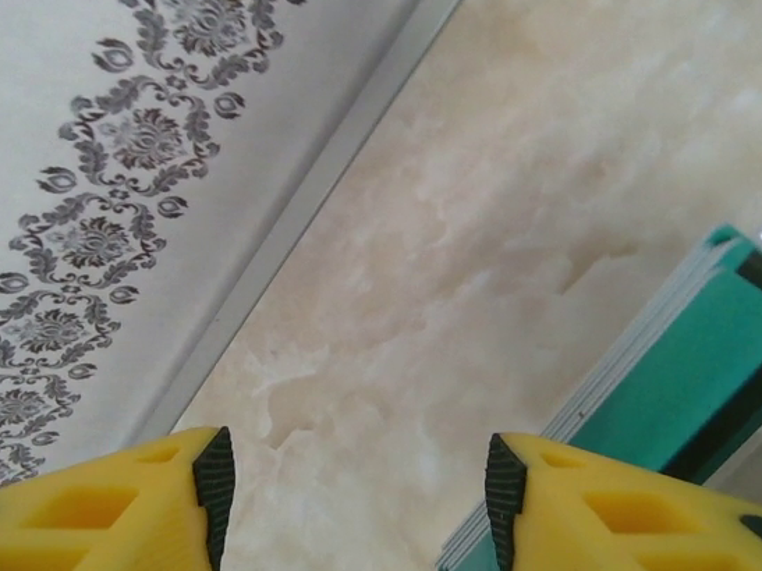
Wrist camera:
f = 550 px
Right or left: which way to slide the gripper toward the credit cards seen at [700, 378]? Right.
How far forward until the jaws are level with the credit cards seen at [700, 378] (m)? 0.014 metres.
